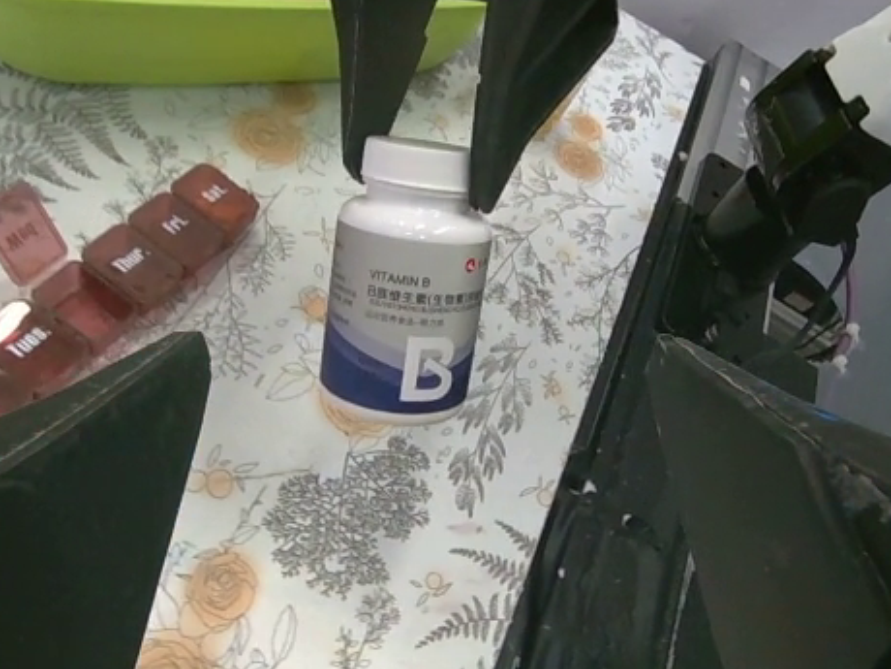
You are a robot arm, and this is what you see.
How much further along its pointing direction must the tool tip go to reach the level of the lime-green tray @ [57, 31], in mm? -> 239 mm
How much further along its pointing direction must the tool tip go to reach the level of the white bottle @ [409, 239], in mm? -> 65 mm
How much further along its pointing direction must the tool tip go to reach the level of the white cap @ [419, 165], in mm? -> 84 mm
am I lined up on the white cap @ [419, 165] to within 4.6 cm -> yes
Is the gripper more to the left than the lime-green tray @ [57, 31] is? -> no
